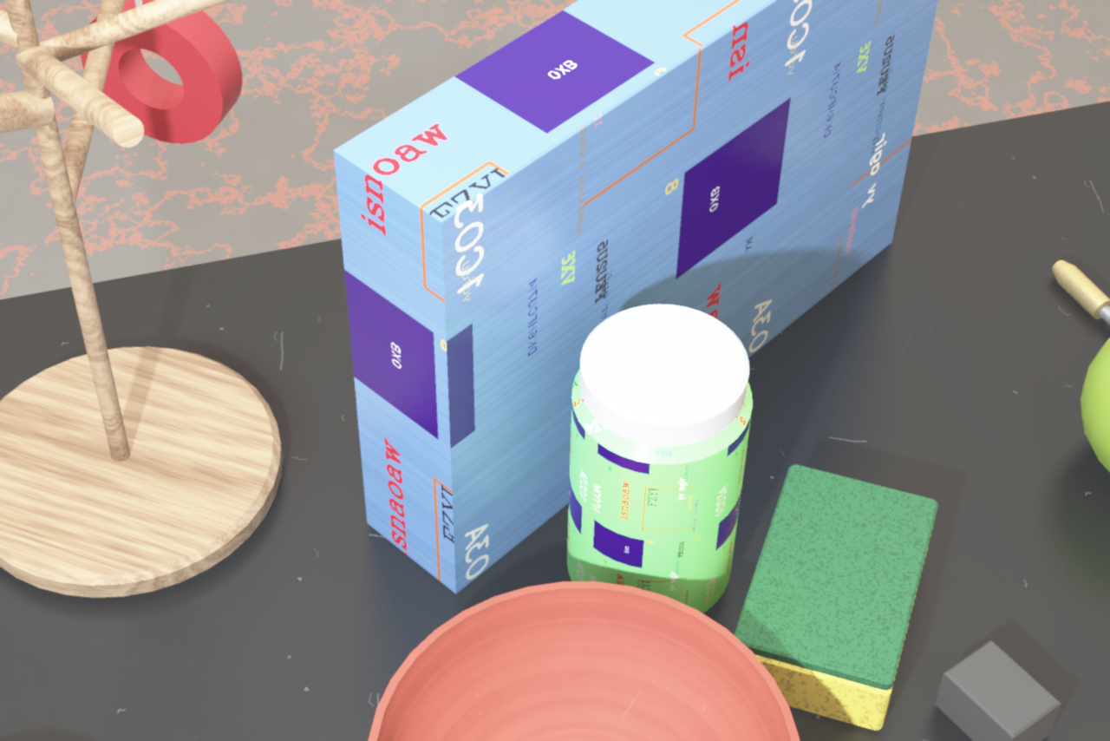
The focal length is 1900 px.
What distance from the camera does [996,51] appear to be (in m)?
2.386

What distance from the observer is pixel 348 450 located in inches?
32.95

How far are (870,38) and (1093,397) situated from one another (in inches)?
7.03

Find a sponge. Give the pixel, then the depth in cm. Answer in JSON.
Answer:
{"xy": [837, 593], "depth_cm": 74.4}

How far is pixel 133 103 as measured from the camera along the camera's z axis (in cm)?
84.8

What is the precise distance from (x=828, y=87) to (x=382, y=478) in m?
0.247

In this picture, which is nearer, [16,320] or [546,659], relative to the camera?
[546,659]

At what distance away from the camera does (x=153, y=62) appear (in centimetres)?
234.6

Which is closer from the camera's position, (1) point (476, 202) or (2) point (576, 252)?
(1) point (476, 202)

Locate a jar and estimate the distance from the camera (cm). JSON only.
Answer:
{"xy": [658, 453], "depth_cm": 69.3}

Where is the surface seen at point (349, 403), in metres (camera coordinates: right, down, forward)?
(-0.093, 0.015, 0.857)

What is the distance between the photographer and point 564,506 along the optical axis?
817mm

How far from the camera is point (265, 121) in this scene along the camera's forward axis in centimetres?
226.9

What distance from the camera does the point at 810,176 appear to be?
828mm

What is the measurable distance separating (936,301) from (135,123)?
17.77 inches

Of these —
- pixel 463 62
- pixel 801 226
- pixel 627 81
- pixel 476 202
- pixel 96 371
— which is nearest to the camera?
pixel 476 202

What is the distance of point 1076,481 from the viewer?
0.830 m

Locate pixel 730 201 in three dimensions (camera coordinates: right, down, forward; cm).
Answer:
(7.3, -7.0, 78.4)

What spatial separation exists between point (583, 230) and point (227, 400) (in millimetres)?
213
